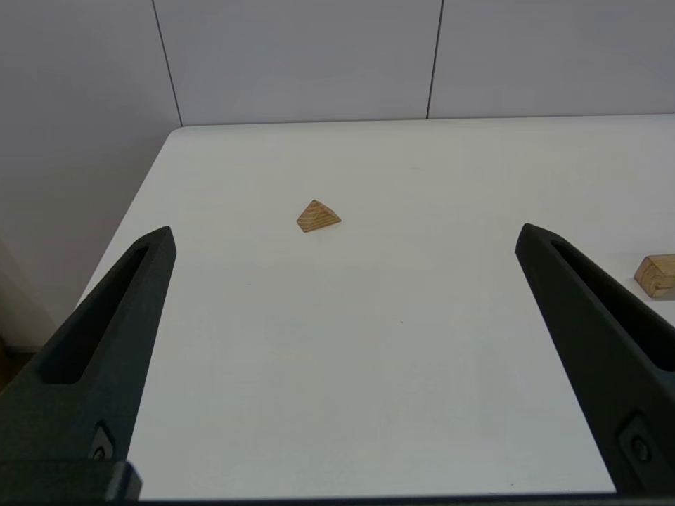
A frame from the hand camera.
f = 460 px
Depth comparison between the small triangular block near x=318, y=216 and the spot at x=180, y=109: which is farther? the spot at x=180, y=109
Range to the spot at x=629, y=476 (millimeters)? roughly 80 millimeters
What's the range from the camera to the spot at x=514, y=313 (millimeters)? roughly 427 millimeters
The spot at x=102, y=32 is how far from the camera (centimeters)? roughly 63.3 centimeters
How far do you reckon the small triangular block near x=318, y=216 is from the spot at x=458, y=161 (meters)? roughly 0.233 meters
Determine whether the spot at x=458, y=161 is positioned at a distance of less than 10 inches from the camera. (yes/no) no
